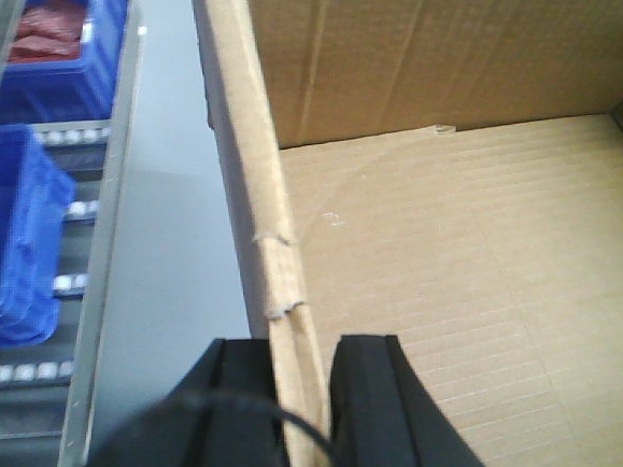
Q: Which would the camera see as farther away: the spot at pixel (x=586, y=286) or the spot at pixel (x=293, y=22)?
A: The spot at pixel (x=586, y=286) is the more distant one.
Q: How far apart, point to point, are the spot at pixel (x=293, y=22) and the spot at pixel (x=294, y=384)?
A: They're about 22.4cm apart.
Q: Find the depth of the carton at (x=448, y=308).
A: Close to 30.0cm.
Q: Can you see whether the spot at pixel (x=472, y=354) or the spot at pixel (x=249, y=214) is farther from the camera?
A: The spot at pixel (x=472, y=354) is more distant.
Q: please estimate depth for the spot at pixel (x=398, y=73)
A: Roughly 29.0cm from the viewpoint.
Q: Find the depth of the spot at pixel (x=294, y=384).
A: About 9.3cm.
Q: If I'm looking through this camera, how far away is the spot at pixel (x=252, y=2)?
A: Approximately 24.9cm.
